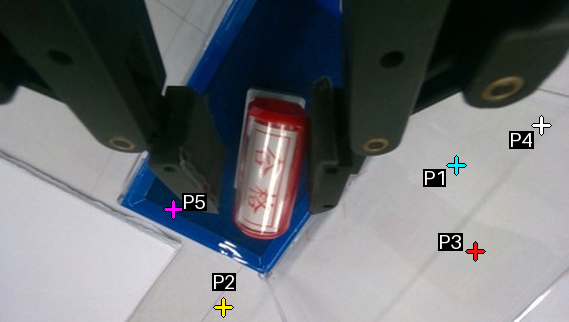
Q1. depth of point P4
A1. 161 mm

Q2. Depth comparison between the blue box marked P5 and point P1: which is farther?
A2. point P1

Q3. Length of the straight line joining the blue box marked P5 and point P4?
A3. 203 mm

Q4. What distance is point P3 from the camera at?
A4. 184 mm

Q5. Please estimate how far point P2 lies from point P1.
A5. 162 mm

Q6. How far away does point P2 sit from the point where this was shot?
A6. 178 mm

